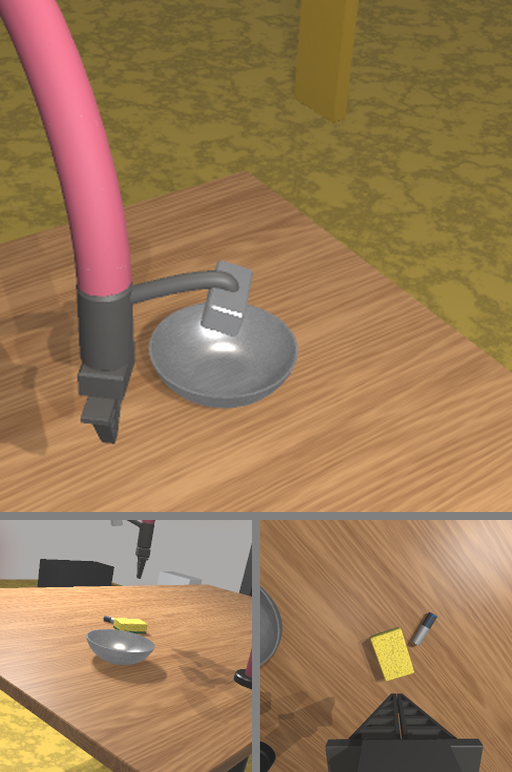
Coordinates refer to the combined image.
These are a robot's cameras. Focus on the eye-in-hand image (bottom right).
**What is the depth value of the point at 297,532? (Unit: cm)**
Approximately 27.0cm.

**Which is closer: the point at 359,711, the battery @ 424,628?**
The battery @ 424,628.

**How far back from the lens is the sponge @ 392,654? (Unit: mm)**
Approximately 291mm.

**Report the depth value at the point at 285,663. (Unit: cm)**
Approximately 33.0cm.

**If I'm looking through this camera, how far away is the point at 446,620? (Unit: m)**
Approximately 0.307m.

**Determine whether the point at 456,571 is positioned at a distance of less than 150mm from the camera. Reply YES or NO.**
NO.

